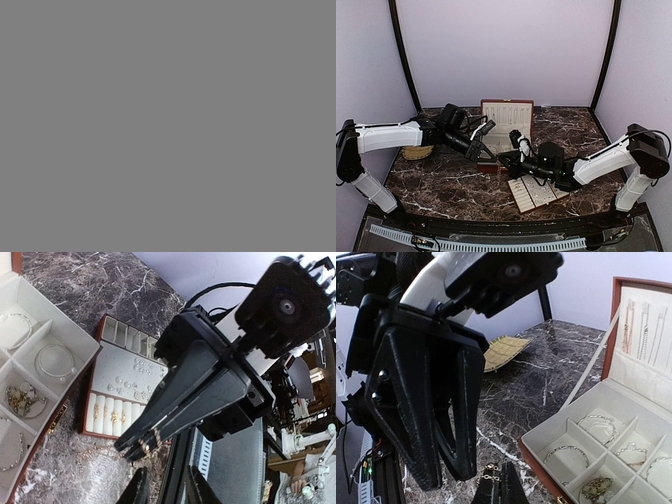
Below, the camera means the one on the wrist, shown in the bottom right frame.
[request] Between the spot at pixel column 486, row 474 and the spot at pixel column 402, row 384, how far is it? Report lengths in centimeters.
[reply] 6cm.
[request] Looking from the camera, how much further away is the spot at pixel column 509, row 348 than the open box at pixel column 546, row 437? Report lengths in centimeters.
[reply] 31cm.
[request] What's the range from the camera to the spot at pixel column 491, row 375? Report lengths in centimeters.
[reply] 49cm.
[request] Tell me the distance between the camera and the spot at pixel column 486, row 474. Report lengths in centimeters.
[reply] 8cm.
[request] Between the spot at pixel column 639, row 462 and the spot at pixel column 402, row 384, which is nearer the lens?
[reply] The spot at pixel column 402, row 384.
